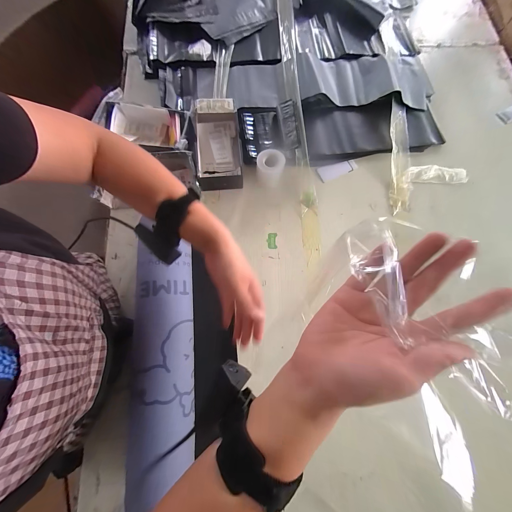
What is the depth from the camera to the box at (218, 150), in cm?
55.2
